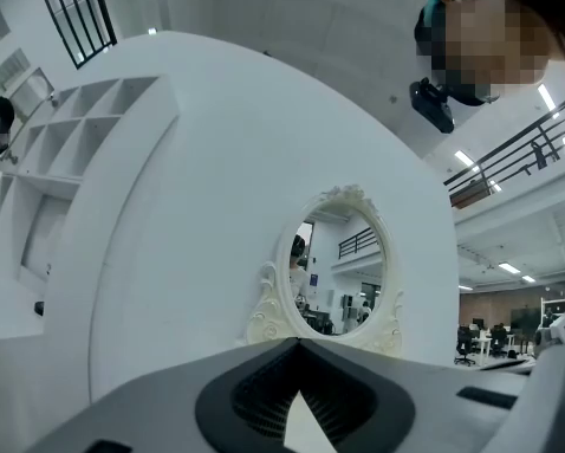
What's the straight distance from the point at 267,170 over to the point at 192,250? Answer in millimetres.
469 millimetres
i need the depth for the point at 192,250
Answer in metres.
0.650 metres
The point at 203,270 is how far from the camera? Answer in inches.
24.7 inches
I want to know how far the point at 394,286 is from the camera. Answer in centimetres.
67.1 centimetres
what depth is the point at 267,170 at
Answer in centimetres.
81.8 centimetres
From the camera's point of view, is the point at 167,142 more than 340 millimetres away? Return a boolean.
true
